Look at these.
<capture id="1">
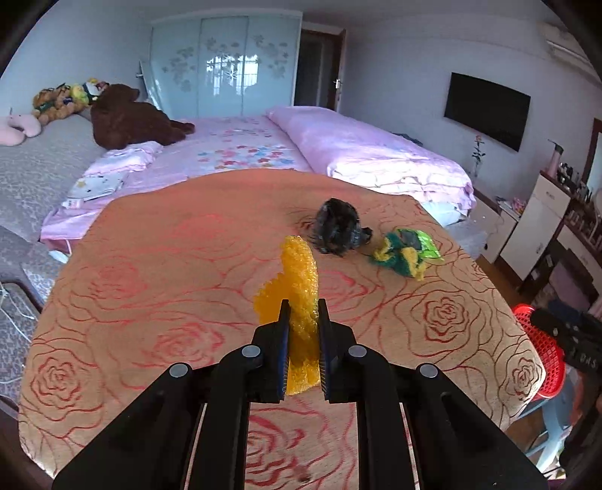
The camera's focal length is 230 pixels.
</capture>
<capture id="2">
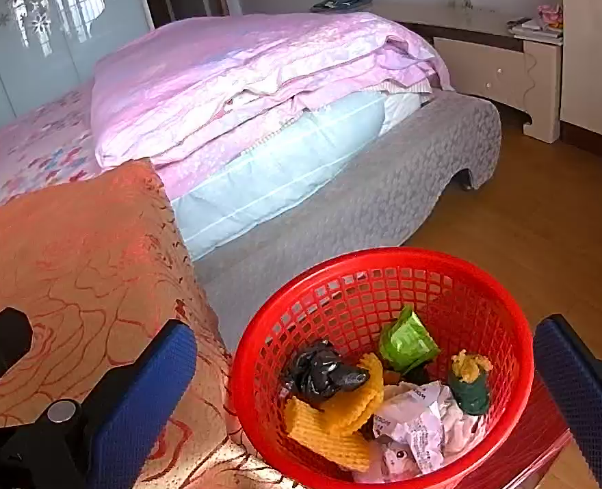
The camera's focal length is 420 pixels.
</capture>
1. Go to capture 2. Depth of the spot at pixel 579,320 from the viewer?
Roughly 78.0 cm
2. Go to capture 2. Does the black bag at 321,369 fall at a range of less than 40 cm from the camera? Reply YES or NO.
YES
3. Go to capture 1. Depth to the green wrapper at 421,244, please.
Roughly 27.0 cm
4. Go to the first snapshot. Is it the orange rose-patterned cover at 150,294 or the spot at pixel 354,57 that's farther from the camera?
The spot at pixel 354,57
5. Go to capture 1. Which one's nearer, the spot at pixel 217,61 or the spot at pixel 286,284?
The spot at pixel 286,284
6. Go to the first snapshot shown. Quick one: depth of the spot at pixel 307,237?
Roughly 29.0 cm
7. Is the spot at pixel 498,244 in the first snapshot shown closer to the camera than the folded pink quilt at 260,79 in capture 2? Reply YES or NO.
NO
